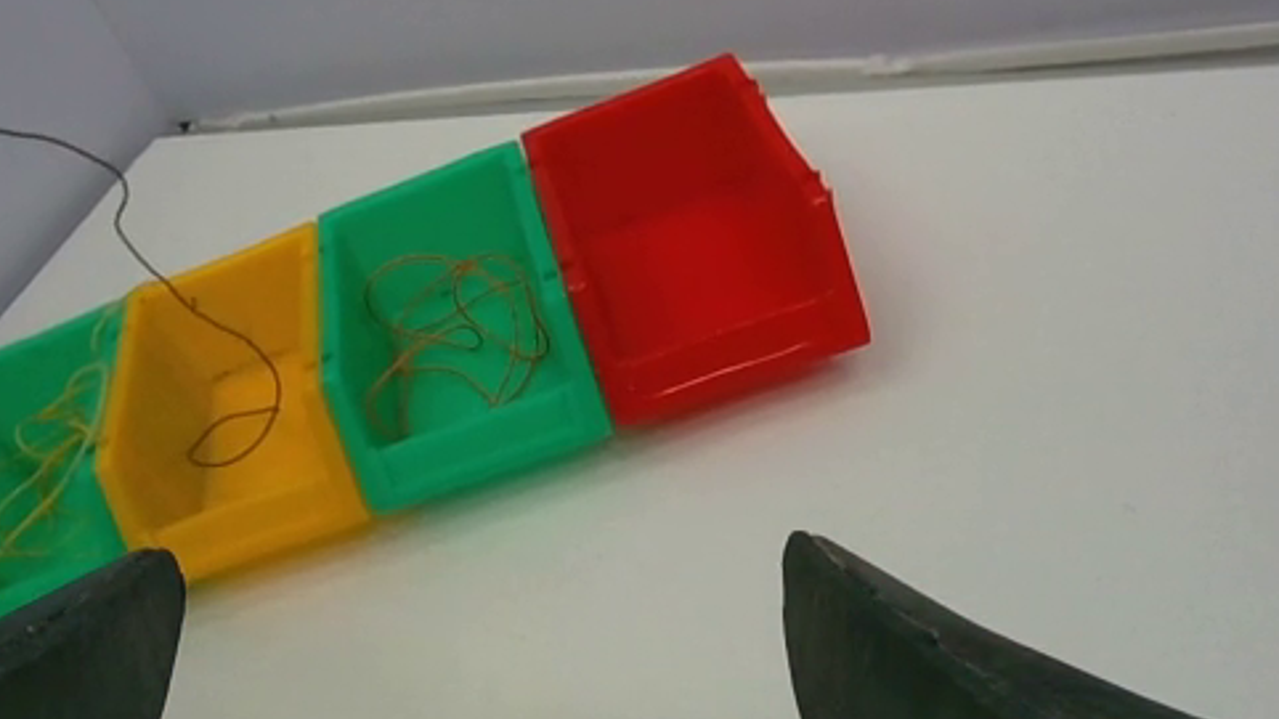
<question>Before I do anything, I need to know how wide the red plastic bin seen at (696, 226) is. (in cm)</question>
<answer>~11.8 centimetres</answer>
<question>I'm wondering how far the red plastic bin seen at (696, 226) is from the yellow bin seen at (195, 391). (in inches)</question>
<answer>~12.0 inches</answer>
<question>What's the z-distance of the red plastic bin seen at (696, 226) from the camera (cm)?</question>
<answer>~57.8 centimetres</answer>
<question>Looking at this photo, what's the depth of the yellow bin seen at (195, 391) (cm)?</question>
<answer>~61.8 centimetres</answer>
